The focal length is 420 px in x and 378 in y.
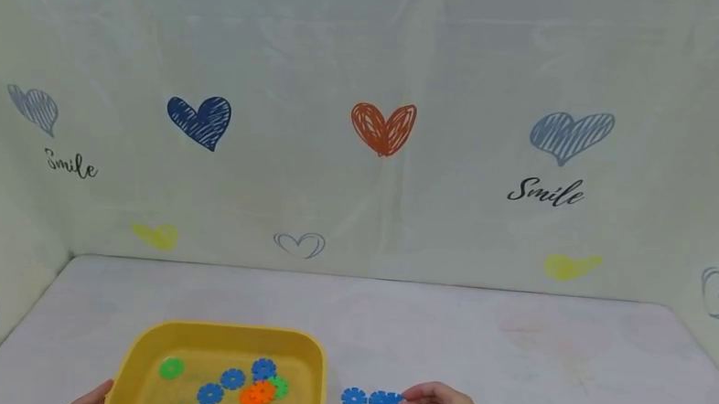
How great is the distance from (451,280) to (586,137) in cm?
31.4

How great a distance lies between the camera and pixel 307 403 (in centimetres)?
51.3

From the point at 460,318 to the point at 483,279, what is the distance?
0.08 metres

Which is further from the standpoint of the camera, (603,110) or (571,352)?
(571,352)

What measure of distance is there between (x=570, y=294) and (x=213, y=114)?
0.63 m

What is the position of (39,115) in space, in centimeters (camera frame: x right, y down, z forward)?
(-38.6, -11.9, 47.6)

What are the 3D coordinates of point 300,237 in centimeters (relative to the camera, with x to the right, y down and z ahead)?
(-9.1, 6.1, 64.5)

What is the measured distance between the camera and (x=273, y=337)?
1.712ft

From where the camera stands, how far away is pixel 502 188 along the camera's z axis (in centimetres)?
56.6

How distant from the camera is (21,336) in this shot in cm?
53.2

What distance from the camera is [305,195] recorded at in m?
0.58

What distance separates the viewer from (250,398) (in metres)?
0.50

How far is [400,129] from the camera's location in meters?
0.50

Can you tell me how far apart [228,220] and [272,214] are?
0.228ft

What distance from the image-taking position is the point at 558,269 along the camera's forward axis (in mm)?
679

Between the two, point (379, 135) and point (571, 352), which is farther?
point (571, 352)

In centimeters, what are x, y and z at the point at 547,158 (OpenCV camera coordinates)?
(21.3, -5.3, 53.0)

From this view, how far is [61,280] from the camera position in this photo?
624mm

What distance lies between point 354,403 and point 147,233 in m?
0.41

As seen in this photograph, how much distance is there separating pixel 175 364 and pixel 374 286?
1.105ft
